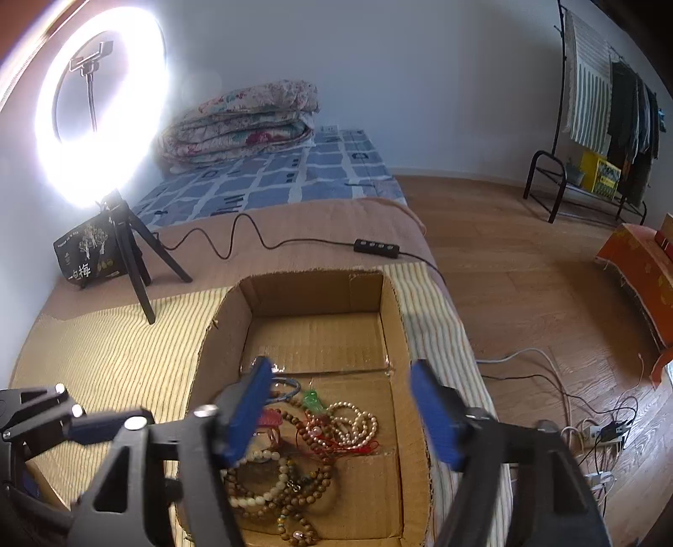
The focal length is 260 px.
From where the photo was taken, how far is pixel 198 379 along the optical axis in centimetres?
18.7

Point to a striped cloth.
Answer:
(114,358)

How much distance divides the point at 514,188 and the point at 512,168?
0.150 metres

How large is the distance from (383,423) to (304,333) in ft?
0.419

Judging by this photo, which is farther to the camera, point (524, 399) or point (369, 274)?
point (524, 399)

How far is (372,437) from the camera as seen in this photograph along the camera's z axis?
197 millimetres

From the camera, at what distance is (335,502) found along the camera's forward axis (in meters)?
0.158

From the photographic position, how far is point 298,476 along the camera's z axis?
0.563ft

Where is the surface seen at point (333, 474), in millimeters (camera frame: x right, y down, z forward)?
(-4, 150, 175)

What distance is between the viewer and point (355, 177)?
66.6 cm

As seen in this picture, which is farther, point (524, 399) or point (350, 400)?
point (524, 399)

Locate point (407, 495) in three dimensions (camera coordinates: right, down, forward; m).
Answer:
(0.053, 0.156, 0.148)

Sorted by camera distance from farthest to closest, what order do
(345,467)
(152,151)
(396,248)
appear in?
(152,151) > (396,248) > (345,467)

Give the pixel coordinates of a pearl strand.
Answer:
(358, 423)

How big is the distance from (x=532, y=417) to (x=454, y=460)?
0.636 meters

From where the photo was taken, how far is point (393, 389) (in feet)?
0.732

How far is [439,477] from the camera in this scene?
0.168 m

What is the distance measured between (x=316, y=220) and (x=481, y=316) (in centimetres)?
55.1

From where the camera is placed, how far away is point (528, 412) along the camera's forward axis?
458 mm

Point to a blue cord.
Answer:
[290,383]

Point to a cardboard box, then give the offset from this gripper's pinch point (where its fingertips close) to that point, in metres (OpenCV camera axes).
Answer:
(313, 333), offset (-0.028, 0.008, 0.149)
